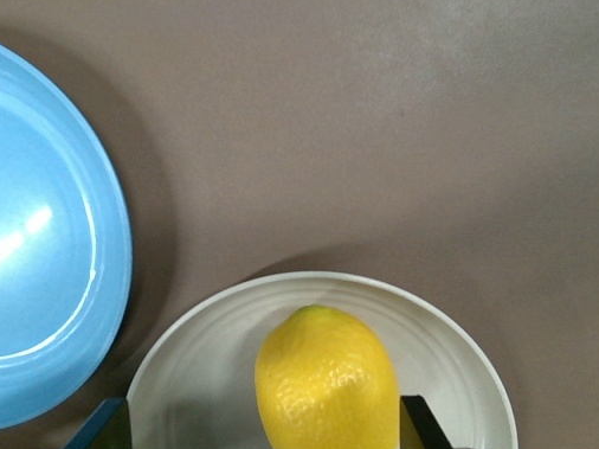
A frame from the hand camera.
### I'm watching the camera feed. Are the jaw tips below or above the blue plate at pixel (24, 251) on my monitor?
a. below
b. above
a

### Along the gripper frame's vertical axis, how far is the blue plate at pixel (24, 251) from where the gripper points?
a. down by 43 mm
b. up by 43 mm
b

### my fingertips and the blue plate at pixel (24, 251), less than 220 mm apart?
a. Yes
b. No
a

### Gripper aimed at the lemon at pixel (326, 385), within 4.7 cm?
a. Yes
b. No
a

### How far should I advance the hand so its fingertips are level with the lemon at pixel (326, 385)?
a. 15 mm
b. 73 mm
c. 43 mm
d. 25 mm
d

